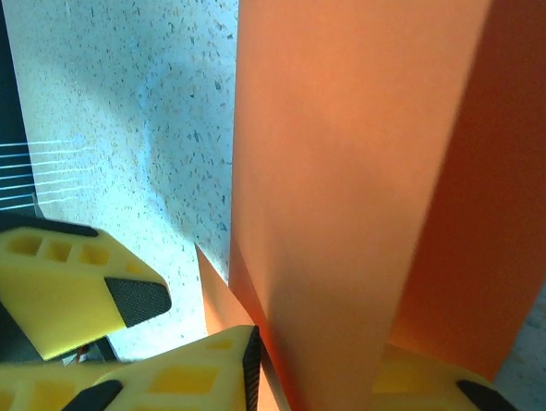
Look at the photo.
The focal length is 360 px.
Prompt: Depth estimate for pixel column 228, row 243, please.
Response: approximately 15 cm

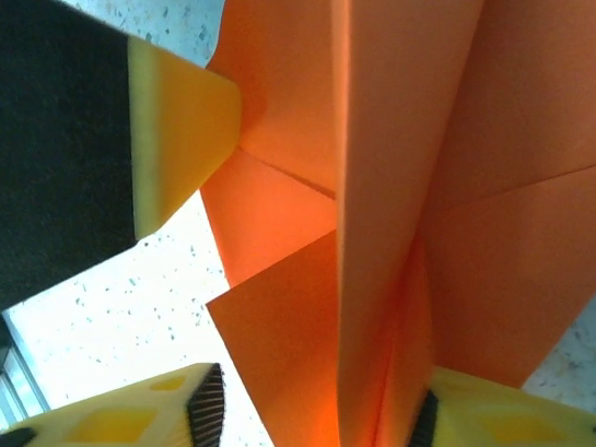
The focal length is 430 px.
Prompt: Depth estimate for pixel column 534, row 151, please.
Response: approximately 8 cm

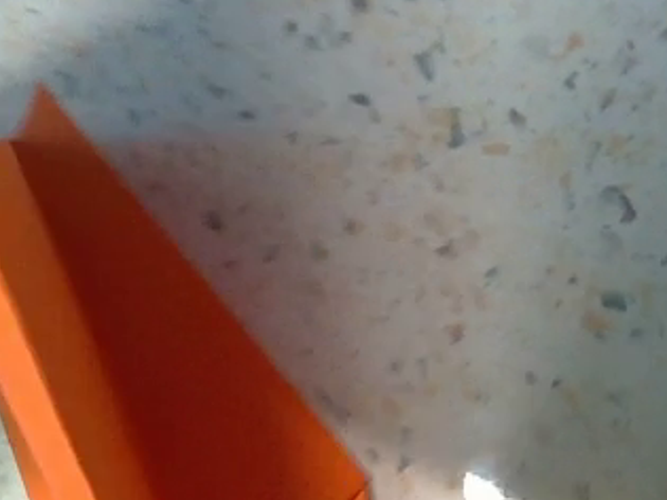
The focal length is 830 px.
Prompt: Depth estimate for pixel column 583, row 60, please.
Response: approximately 9 cm

